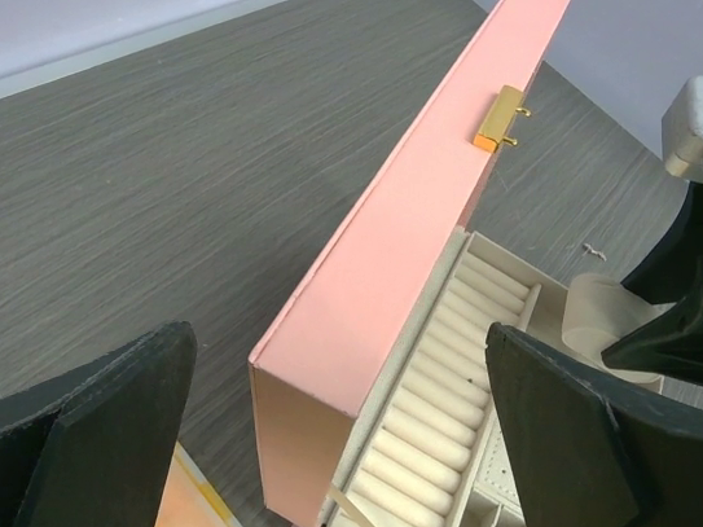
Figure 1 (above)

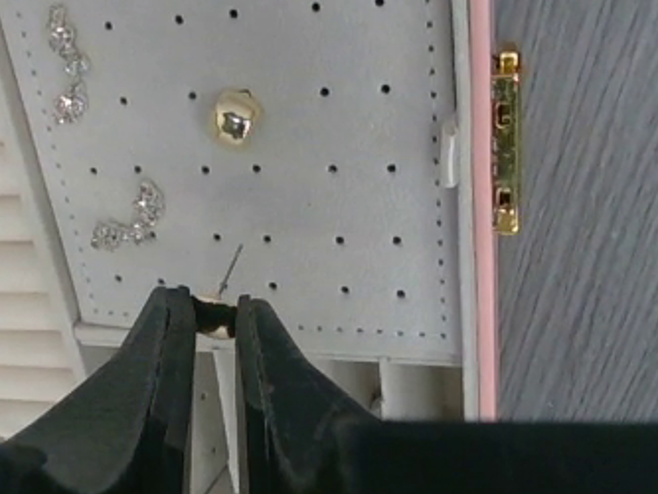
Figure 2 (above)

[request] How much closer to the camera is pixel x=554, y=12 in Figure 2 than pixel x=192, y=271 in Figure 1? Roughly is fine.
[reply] 17 centimetres
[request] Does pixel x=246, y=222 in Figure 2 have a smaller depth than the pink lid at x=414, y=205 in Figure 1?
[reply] no
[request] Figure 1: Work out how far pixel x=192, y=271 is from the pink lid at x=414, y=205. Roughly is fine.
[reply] around 27 centimetres
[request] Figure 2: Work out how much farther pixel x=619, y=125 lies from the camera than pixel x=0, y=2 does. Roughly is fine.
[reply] around 6 centimetres
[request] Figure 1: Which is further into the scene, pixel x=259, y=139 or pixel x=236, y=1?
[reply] pixel x=236, y=1
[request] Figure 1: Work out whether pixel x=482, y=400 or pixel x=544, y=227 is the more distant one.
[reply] pixel x=544, y=227
